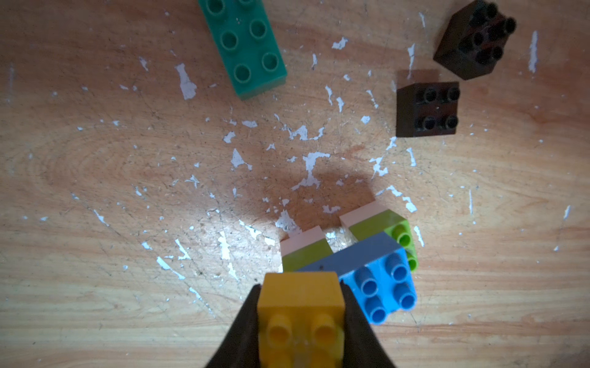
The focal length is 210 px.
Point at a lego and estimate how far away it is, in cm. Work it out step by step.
Position in the image: (238, 23)
Edges: (218, 51), (271, 29)
Size in the image = √((271 − 218)² + (51 − 29)²) = 57 px
Physical size ≈ 3.0 cm
Distance from the camera = focal length × physical size / size in the image = 210 × 3.0 / 57 = 11.1 cm
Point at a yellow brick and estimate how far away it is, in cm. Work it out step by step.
Position in the image: (302, 299)
Edges: (258, 320), (343, 320)
Size in the image = 343 − 258 = 85 px
Physical size ≈ 3.0 cm
Distance from the camera = focal length × physical size / size in the image = 210 × 3.0 / 85 = 7.4 cm
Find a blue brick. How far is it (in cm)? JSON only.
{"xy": [371, 266], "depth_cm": 10.3}
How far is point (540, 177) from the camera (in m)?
0.17
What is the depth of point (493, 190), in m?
0.17
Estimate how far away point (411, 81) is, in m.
0.14
